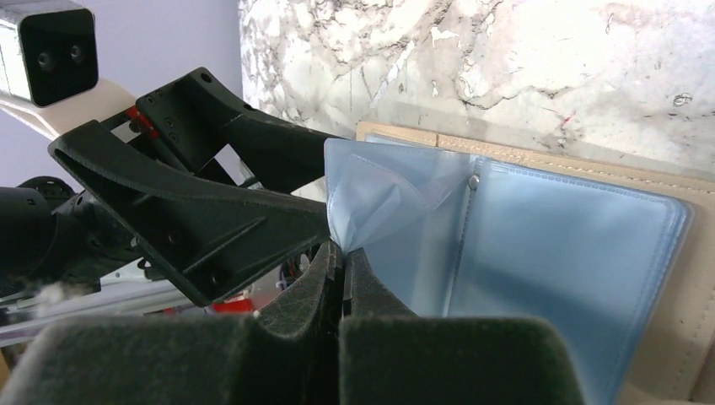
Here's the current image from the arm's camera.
From the look of it, the point at <157, 27> is 549 millimetres from the camera.
The distance from the camera to the point at <359, 137> is 265 millimetres.
Of the point at <499, 67> and the point at <298, 136>, the shallower in depth is the point at <499, 67>.
Between the point at <234, 285> and the point at <499, 183>, the one more in the foreground is the point at <499, 183>.
